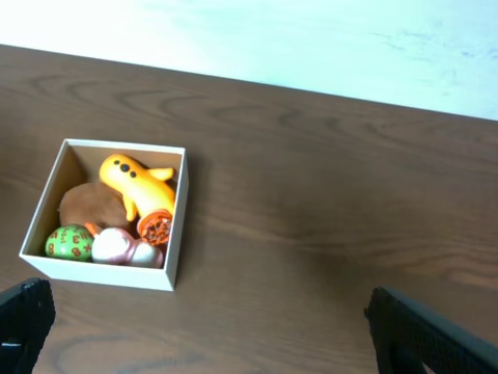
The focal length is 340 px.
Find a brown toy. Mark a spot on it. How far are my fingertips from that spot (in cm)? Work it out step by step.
Where the fingertips would meet: at (206, 309), depth ≈ 9.5 cm
Brown toy: at (91, 203), depth ≈ 47.2 cm
Ahead = object depth − fingertip depth = 47.2 − 9.5 = 37.7 cm
Right of the fingertips ≈ -16.2 cm
Down from the fingertips ≈ -1.0 cm
Distance = √(ahead² + right² + down²) = √(37.7² + (-16.2)² + (-1.0)²) = 41.0 cm
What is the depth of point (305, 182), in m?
0.58
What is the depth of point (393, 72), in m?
0.62
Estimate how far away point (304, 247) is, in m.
0.52
